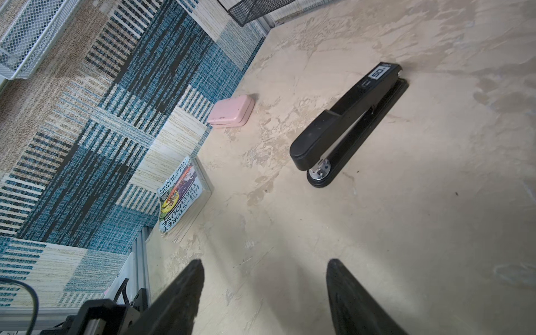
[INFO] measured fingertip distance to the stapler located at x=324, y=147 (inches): 6
